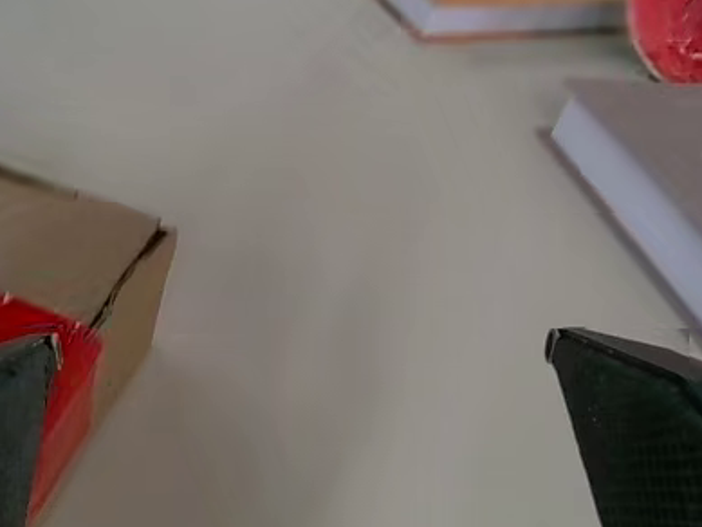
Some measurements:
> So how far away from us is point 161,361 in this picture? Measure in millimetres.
242 millimetres.
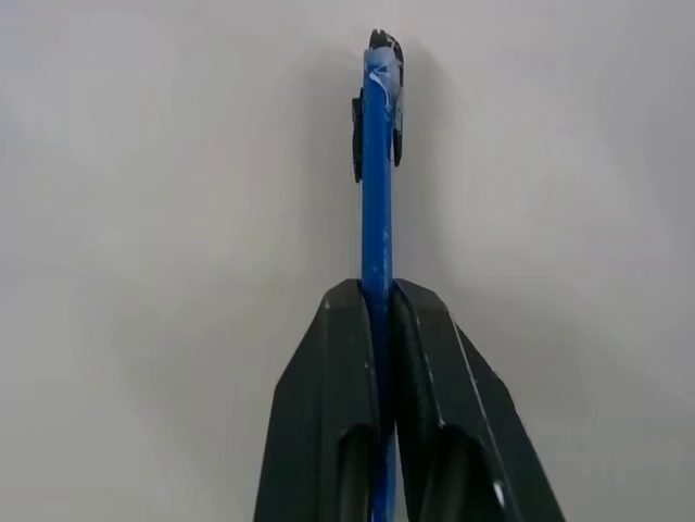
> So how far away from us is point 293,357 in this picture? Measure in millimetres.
69 millimetres.
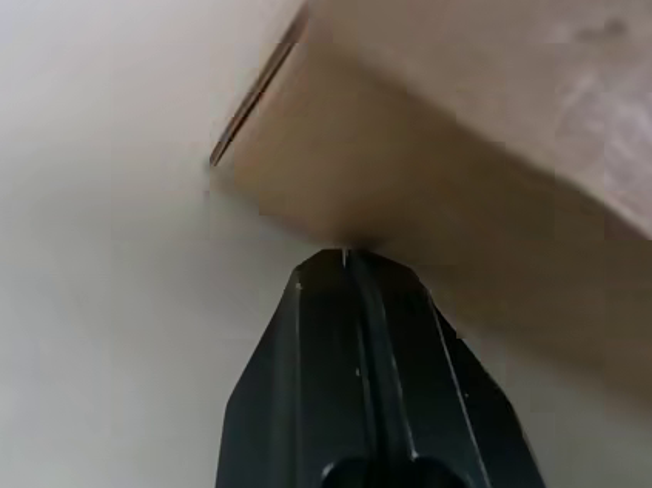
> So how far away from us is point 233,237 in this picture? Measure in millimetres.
91 millimetres.
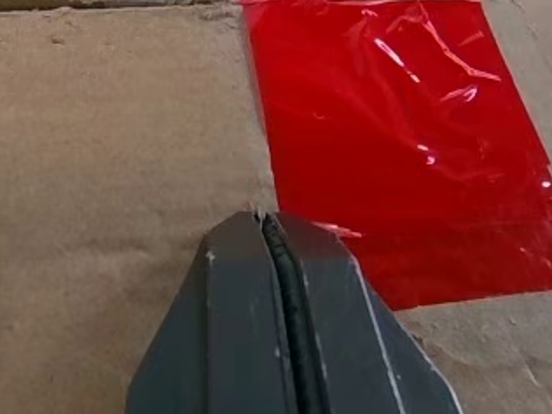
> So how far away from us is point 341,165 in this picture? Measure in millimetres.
111 millimetres.
